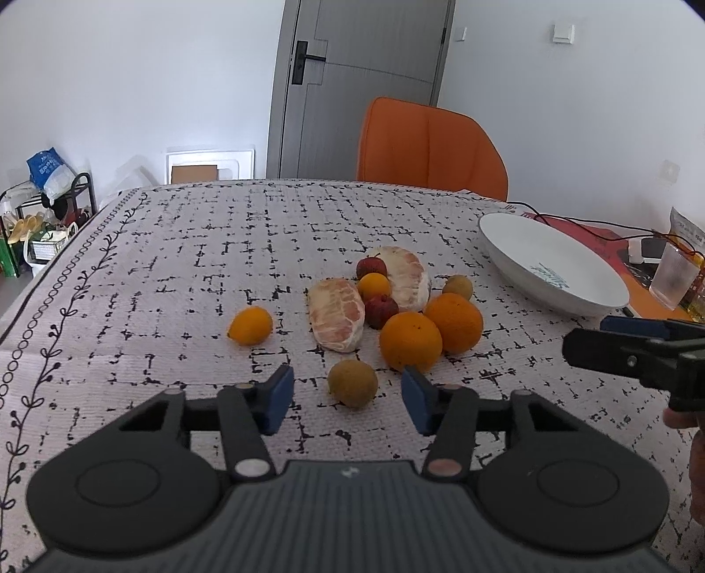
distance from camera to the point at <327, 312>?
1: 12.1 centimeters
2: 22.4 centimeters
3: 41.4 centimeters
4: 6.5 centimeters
2
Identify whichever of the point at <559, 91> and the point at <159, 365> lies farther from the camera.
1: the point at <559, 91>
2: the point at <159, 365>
1
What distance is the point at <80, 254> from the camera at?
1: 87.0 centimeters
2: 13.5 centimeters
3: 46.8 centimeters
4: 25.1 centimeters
4
